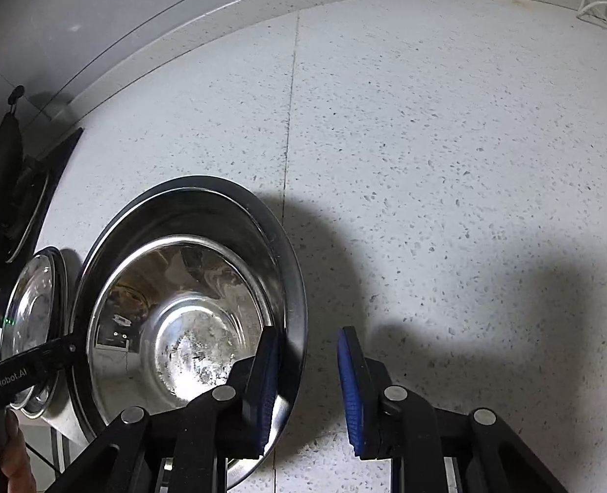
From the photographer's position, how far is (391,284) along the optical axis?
15.9cm

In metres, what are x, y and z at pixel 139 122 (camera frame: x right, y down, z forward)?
(-0.221, -0.170, 0.341)

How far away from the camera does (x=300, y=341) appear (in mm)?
111

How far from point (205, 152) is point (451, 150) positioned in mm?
204

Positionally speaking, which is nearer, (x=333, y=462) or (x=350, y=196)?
(x=333, y=462)

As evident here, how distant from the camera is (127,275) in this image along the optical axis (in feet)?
0.555

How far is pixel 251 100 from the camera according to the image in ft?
0.881

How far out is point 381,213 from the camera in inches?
7.02

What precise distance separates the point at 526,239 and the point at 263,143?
20.4 cm

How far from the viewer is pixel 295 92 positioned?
0.829 ft

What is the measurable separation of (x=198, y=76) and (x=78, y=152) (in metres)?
0.268

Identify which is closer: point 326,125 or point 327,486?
point 327,486

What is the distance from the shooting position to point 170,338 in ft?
0.559

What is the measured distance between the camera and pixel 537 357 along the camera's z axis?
115mm

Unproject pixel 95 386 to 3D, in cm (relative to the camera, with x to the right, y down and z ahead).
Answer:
(-13.1, 8.6, 14.1)

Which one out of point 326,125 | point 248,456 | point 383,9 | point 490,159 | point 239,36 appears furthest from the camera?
point 239,36

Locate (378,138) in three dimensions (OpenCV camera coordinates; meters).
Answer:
(0.053, -0.077, 0.202)

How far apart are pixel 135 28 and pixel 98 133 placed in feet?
0.626

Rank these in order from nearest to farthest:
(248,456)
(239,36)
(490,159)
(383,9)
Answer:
(248,456) → (490,159) → (383,9) → (239,36)

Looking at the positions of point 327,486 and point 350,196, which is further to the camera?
point 350,196

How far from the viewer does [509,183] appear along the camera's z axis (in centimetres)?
15.9

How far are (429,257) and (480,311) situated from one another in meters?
0.042

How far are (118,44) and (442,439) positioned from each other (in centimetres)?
61.9
